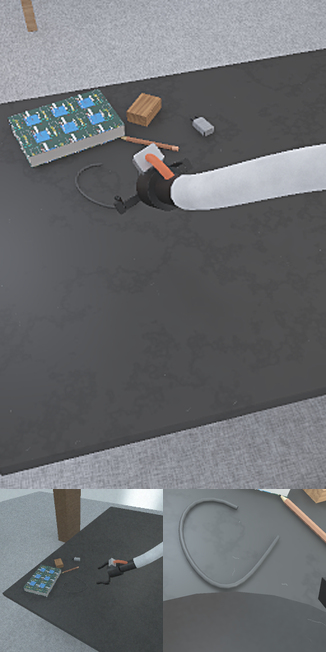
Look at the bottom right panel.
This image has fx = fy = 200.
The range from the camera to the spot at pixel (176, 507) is 0.291 meters.
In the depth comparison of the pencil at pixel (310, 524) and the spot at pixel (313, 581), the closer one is the spot at pixel (313, 581).
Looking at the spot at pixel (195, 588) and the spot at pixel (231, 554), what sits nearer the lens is the spot at pixel (195, 588).
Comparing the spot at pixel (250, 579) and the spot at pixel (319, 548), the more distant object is the spot at pixel (319, 548).
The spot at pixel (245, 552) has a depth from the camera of 0.273 meters.
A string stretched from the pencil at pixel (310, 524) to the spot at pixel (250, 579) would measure 0.148 meters.
